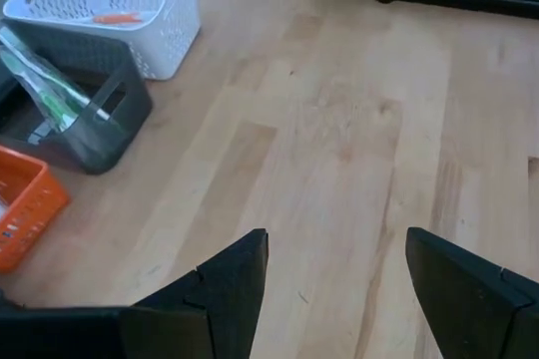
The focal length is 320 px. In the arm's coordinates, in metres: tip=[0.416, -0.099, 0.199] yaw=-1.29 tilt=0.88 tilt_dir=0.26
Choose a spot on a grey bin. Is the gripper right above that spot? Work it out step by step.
Grey bin: pixel (93, 59)
Where the gripper would land: (313, 322)
Offset right in the image ≈ -0.267 m
Offset up in the image ≈ 0.290 m
Image right, in the arm's axes = (cos(yaw), sin(yaw)) = (cos(-1.29), sin(-1.29)) = (0.277, -0.961)
Image up, in the arm's axes = (-sin(yaw), cos(yaw)) = (0.961, 0.277)
Move = offset right × image right + offset up × image up = -0.267 × (0.277, -0.961) + 0.290 × (0.961, 0.277) = (0.205, 0.337) m
New position = tip + move = (0.416, -0.099) + (0.205, 0.337) = (0.621, 0.238) m
Length of the move = √(0.205² + 0.337²) = 0.394 m
Lined up (within 0.02 m)? 0.394 ≥ 0.02, so no
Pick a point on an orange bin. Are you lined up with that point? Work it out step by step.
Orange bin: pixel (26, 195)
Where the gripper would land: (313, 322)
Offset right in the image ≈ -0.268 m
Offset up in the image ≈ 0.102 m
Image right, in the arm's axes = (cos(yaw), sin(yaw)) = (cos(-1.29), sin(-1.29)) = (0.277, -0.961)
Image up, in the arm's axes = (-sin(yaw), cos(yaw)) = (0.961, 0.277)
Move = offset right × image right + offset up × image up = -0.268 × (0.277, -0.961) + 0.102 × (0.961, 0.277) = (0.024, 0.286) m
New position = tip + move = (0.416, -0.099) + (0.024, 0.286) = (0.440, 0.187) m
Length of the move = √(0.024² + 0.286²) = 0.287 m
Lined up (within 0.02 m)? 0.287 ≥ 0.02, so no
